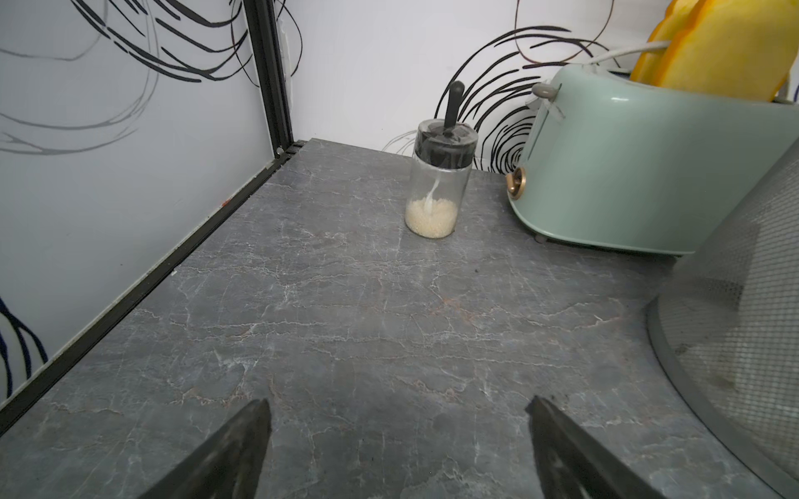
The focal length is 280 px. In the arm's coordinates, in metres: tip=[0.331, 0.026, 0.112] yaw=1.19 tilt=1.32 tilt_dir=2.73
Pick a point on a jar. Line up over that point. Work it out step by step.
Jar: pixel (445, 148)
Going straight down, the gripper lands at: (377, 486)
Error right in the image ≈ 0.048 m
Error up in the image ≈ 0.222 m
Image right, in the arm's axes = (cos(yaw), sin(yaw)) = (cos(1.19), sin(1.19)) = (0.372, 0.928)
Image up, in the arm's axes = (-sin(yaw), cos(yaw)) = (-0.928, 0.372)
Move = error right × image right + error up × image up = 0.048 × (0.372, 0.928) + 0.222 × (-0.928, 0.372) = (-0.188, 0.127) m
Target = tip + move = (0.331, 0.026) + (-0.188, 0.127) = (0.143, 0.153) m
Distance to move = √((-0.188)² + 0.127²) = 0.227 m
Lined up before moving (within 0.02 m)? 0.227 ≥ 0.02, so no
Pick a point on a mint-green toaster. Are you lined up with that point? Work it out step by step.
Mint-green toaster: pixel (642, 161)
Going straight down, the gripper lands at: (377, 486)
Error right in the image ≈ 0.232 m
Error up in the image ≈ 0.210 m
Image right, in the arm's axes = (cos(yaw), sin(yaw)) = (cos(1.19), sin(1.19)) = (0.372, 0.928)
Image up, in the arm's axes = (-sin(yaw), cos(yaw)) = (-0.928, 0.372)
Move = error right × image right + error up × image up = 0.232 × (0.372, 0.928) + 0.210 × (-0.928, 0.372) = (-0.109, 0.293) m
Target = tip + move = (0.331, 0.026) + (-0.109, 0.293) = (0.222, 0.319) m
Distance to move = √((-0.109)² + 0.293²) = 0.313 m
Lined up (within 0.02 m)? 0.313 ≥ 0.02, so no
